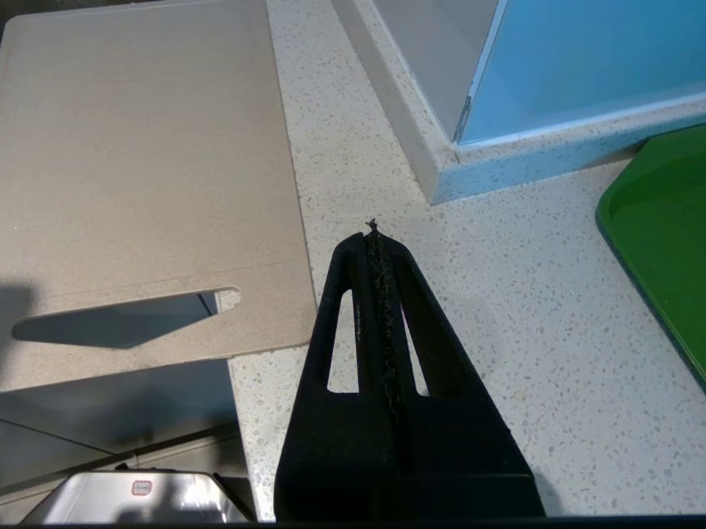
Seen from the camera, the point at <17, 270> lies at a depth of 328 mm.
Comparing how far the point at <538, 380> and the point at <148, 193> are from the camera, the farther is the point at <148, 193>.
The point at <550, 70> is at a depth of 304 mm.
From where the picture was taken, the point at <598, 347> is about 323 mm away.
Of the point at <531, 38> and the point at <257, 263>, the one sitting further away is the point at <257, 263>.
